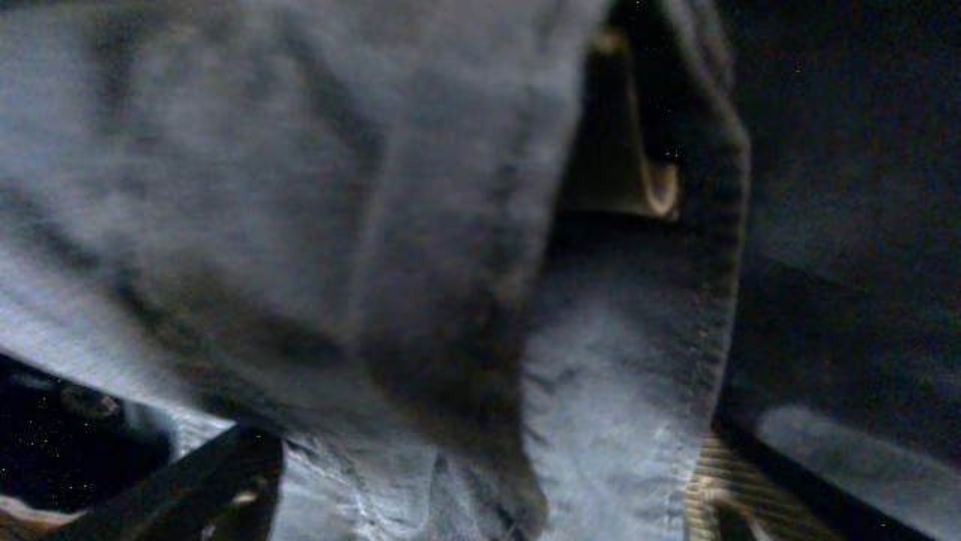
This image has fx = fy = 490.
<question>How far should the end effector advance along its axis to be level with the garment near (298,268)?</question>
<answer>roughly 1.2 cm</answer>
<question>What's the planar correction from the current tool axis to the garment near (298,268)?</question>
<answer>left: 3.4 cm, up: 3.2 cm</answer>
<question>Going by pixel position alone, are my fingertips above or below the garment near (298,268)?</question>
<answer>below</answer>
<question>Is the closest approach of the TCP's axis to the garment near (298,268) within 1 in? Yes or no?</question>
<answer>no</answer>
